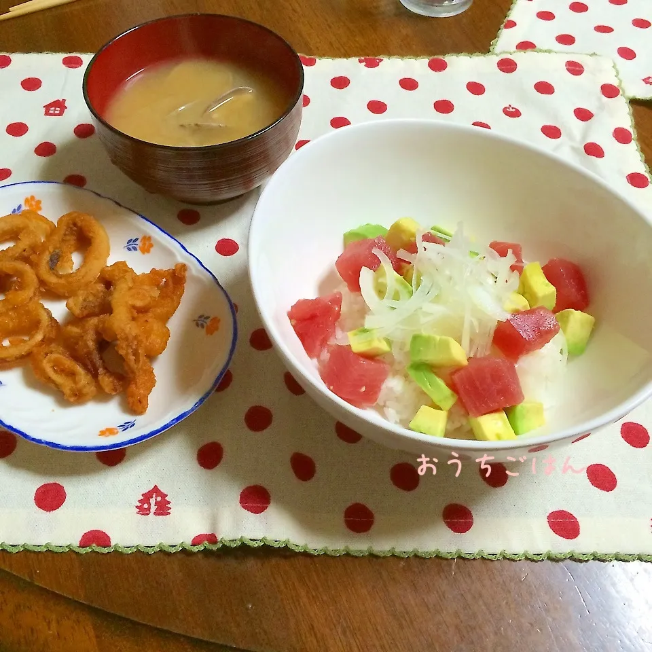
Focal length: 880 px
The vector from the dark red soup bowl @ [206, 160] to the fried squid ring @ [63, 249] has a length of 8.2 cm.
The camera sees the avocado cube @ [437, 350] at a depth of 35.6 cm.
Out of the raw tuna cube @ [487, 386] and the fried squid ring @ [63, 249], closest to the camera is the raw tuna cube.
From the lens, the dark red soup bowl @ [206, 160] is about 39.9 cm away.
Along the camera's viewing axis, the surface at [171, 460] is 36.7 cm out.
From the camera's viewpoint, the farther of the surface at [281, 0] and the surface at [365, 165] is the surface at [281, 0].
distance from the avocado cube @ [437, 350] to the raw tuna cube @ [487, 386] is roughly 2.5 cm
